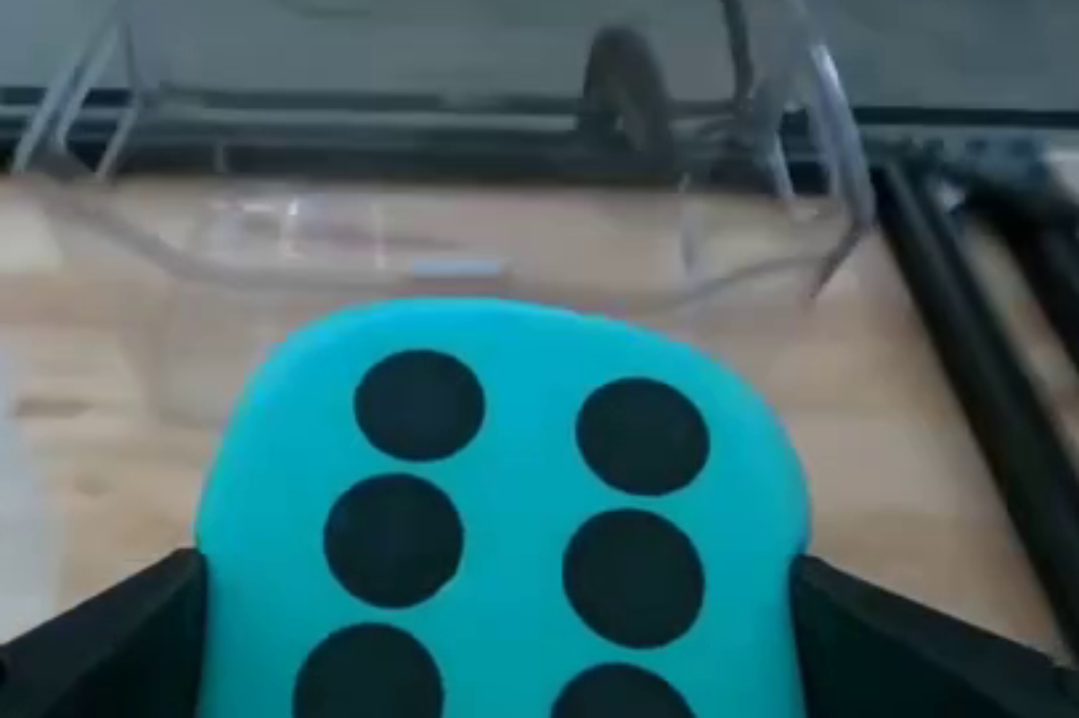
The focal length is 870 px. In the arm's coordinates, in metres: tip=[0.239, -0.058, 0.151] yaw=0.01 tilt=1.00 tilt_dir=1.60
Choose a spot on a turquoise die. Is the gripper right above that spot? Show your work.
Turquoise die: pixel (502, 600)
Spot straight below the gripper: (496, 587)
Gap right in the image ≈ 0.000 m
Gap up in the image ≈ -0.005 m
Image right, in the arm's axes = (cos(yaw), sin(yaw)) = (cos(0.01), sin(0.01)) = (1.000, 0.010)
Image up, in the arm's axes = (-sin(yaw), cos(yaw)) = (-0.010, 1.000)
Move = gap right × image right + gap up × image up = 0.000 × (1.000, 0.010) + (-0.005) × (-0.010, 1.000) = (0.000, -0.005) m
Target = tip + move = (0.239, -0.058) + (0.000, -0.005) = (0.239, -0.063) m
Length of the move = √(0.000² + (-0.005)²) = 0.005 m
Lined up (within 0.02 m)? 0.005 < 0.02, so yes
